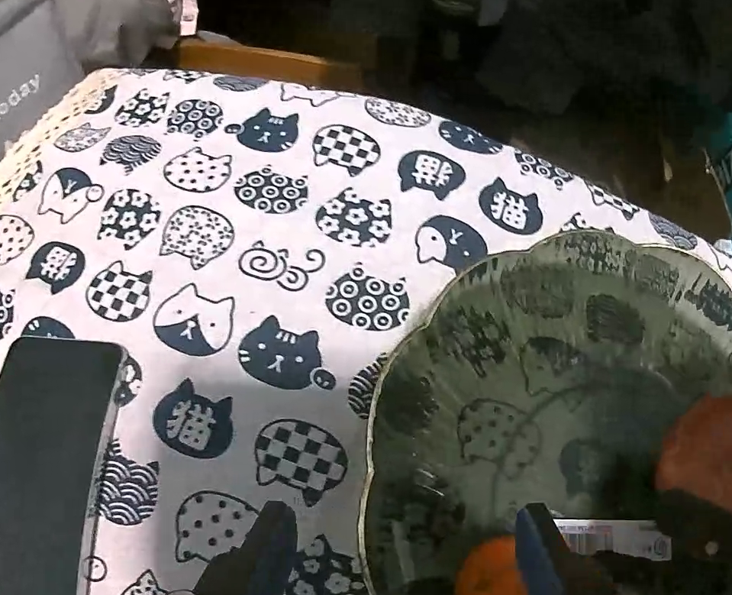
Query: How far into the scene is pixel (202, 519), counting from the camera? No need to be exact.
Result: 17 centimeters
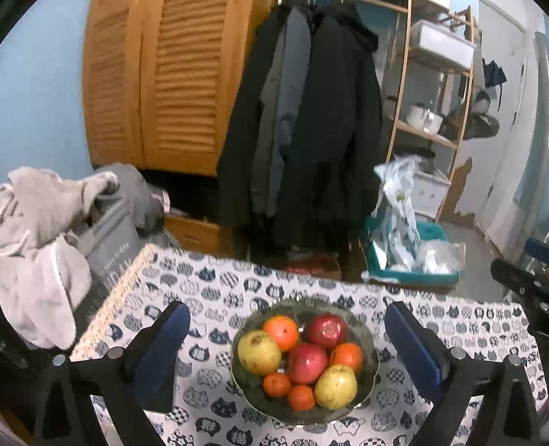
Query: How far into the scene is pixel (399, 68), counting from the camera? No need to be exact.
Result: 79 centimeters
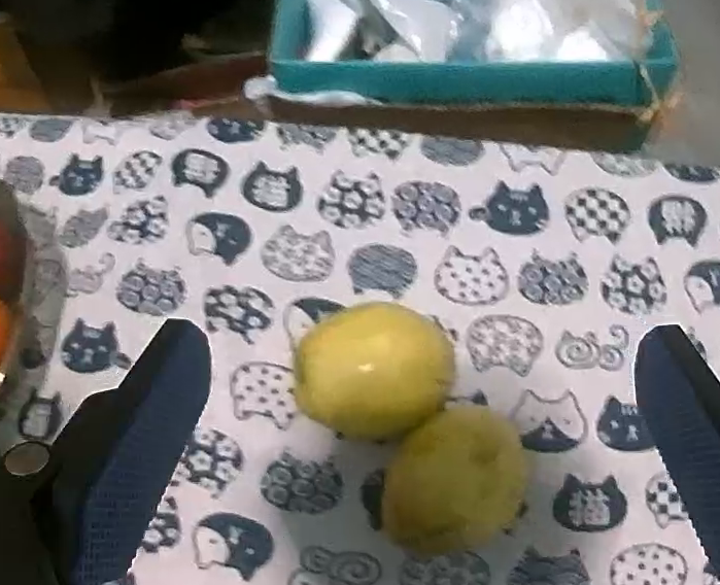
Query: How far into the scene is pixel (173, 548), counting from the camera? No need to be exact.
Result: 30 centimeters
